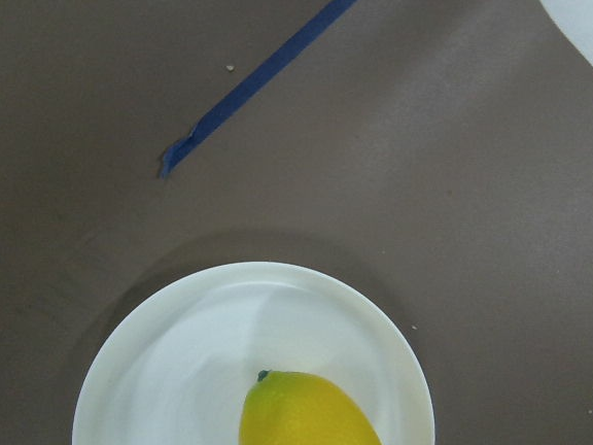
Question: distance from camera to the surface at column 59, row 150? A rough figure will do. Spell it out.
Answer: twenty-six centimetres

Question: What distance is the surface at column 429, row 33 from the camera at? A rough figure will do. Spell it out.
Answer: twenty-seven centimetres

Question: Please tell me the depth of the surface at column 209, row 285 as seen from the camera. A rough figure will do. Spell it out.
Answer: twenty-six centimetres

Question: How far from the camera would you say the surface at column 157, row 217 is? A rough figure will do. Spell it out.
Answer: twenty-seven centimetres

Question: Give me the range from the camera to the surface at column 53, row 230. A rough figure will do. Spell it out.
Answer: twenty-six centimetres

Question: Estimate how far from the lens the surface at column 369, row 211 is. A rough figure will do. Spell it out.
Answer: twenty-seven centimetres

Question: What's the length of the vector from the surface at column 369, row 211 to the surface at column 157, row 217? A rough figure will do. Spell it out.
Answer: twelve centimetres

